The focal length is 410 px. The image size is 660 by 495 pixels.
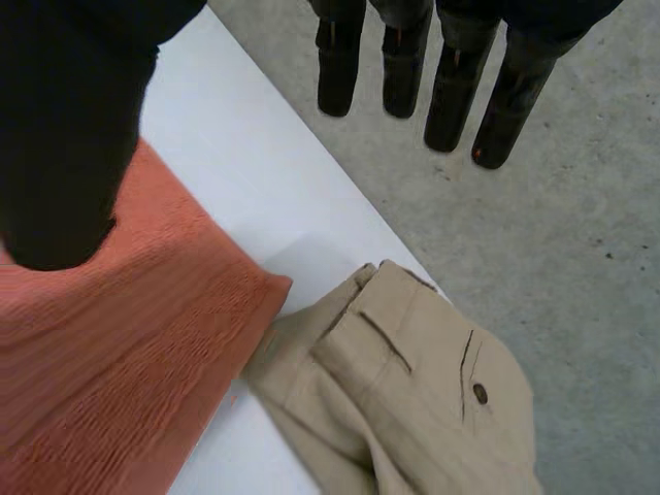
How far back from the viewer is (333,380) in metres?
0.220

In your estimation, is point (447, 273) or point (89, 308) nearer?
point (89, 308)

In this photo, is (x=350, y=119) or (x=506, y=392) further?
(x=350, y=119)

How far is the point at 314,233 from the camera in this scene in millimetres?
406

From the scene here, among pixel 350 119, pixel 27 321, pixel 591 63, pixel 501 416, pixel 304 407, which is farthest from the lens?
pixel 350 119

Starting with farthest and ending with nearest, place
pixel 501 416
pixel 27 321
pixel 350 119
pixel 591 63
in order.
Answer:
pixel 350 119 > pixel 591 63 > pixel 501 416 > pixel 27 321

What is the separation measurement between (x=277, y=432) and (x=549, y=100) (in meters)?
0.509

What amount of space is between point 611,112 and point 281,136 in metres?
0.406

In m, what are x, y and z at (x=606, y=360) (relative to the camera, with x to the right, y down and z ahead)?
(0.399, 0.165, 0.572)

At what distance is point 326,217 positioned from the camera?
17.94 inches

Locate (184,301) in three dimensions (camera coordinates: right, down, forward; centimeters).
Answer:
(-8.2, 3.3, 23.3)

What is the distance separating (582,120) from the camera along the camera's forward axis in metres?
0.504

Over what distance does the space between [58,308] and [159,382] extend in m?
0.055

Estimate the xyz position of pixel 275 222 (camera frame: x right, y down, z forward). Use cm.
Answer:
(-4.5, -2.0, 36.5)

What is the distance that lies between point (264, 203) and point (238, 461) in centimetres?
22.4

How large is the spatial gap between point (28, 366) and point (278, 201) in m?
0.263

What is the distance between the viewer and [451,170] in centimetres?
57.3

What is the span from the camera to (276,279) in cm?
30.7

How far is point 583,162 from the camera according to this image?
51.6cm

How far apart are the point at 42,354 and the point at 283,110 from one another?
1.583ft

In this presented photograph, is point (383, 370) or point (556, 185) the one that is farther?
point (556, 185)

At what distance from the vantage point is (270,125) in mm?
503

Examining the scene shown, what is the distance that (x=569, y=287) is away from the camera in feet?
1.847
